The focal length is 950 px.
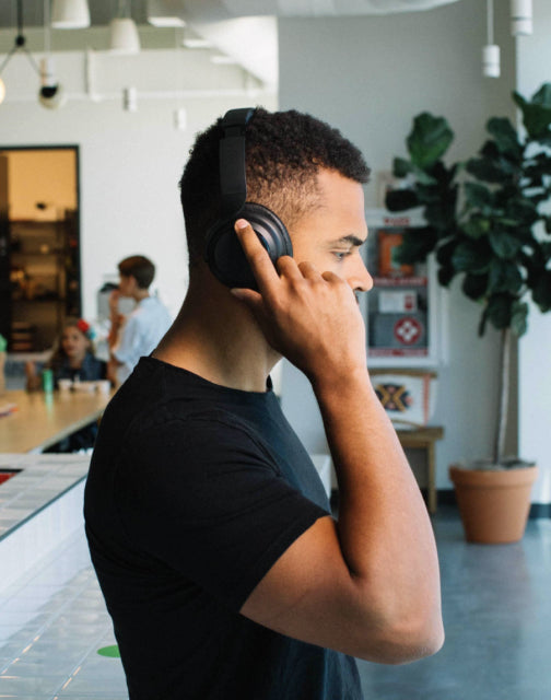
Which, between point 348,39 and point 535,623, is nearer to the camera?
point 535,623

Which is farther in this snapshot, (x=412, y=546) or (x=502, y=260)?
(x=502, y=260)

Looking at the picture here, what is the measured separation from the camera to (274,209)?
38.5 inches

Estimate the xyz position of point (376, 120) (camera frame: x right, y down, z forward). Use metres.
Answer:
(0.65, -1.46, 6.06)

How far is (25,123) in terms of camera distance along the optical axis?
12.2 metres

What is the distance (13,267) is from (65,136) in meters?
2.07

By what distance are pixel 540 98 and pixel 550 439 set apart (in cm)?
202

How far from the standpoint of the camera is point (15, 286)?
1312 centimetres

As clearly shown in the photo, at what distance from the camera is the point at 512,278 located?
5.15 metres

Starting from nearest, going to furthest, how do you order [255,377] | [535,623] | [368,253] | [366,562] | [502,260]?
[366,562]
[255,377]
[535,623]
[502,260]
[368,253]

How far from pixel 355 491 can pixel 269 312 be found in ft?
0.64

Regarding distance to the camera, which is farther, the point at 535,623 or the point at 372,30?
the point at 372,30

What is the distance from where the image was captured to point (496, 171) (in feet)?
17.3

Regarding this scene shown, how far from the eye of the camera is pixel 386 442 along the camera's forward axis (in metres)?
0.88

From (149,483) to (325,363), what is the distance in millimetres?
201

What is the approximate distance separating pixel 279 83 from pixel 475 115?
4.13 ft

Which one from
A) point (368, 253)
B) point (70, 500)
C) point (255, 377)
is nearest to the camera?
point (255, 377)

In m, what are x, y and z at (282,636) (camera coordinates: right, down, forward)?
(0.01, 0.28, 0.92)

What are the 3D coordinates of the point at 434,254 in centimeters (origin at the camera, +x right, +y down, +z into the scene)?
(102, -61, 605)

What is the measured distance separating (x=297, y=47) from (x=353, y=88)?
0.44 meters

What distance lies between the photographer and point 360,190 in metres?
1.01

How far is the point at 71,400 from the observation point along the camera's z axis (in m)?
6.14

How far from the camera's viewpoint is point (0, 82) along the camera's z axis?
5.32 meters
